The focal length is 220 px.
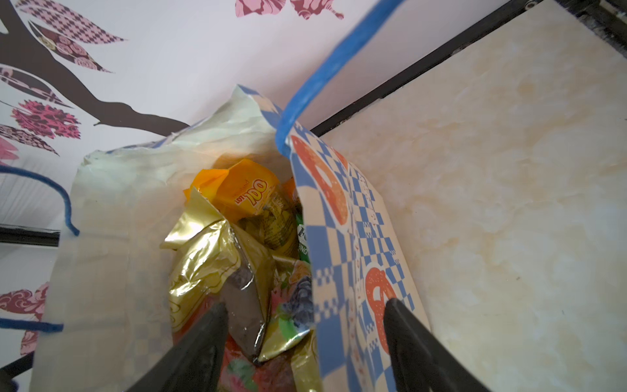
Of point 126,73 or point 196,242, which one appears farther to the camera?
point 126,73

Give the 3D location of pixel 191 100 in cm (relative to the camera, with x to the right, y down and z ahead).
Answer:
(-19.4, -13.7, 37.8)

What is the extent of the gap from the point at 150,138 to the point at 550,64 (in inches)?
23.81

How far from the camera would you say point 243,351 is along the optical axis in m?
0.148

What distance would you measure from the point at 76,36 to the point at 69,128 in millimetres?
184

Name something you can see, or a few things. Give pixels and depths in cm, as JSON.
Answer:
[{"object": "crinkled gold packet", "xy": [203, 258], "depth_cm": 15.5}, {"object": "orange packet", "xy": [244, 197], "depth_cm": 22.0}]

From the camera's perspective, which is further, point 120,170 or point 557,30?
point 557,30

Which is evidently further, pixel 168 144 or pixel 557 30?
pixel 557 30

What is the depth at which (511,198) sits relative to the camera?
0.226m

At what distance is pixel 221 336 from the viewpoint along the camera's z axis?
0.089 metres

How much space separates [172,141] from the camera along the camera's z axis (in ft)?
0.613

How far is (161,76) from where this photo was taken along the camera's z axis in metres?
0.336

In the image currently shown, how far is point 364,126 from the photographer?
0.358 meters

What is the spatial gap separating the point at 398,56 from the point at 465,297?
326 mm

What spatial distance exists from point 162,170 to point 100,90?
0.234m

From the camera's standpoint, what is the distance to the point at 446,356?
6.2cm

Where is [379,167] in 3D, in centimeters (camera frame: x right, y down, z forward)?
(11.1, -2.6, 32.2)

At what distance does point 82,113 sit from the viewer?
0.364 metres
